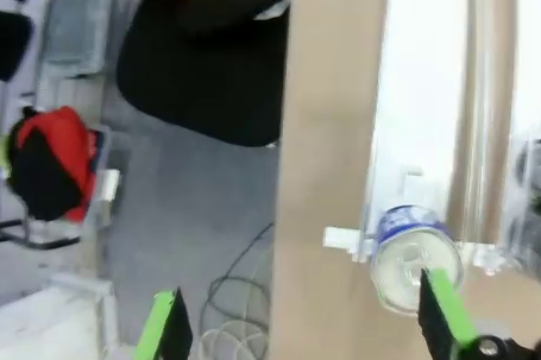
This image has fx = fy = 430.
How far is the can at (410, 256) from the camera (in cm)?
23.7
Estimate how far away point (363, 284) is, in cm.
37.6
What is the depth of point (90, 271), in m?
1.51
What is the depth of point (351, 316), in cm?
38.0
